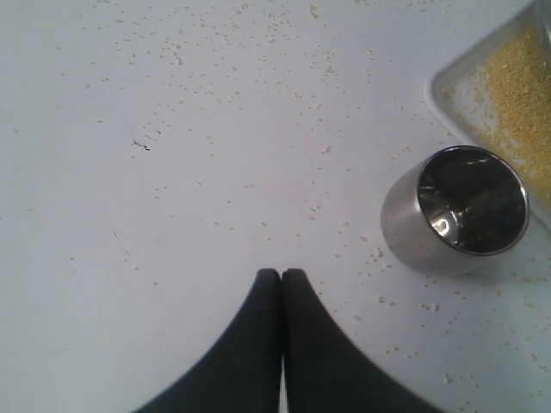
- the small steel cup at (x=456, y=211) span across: 94 mm
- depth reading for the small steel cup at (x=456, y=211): 311 mm
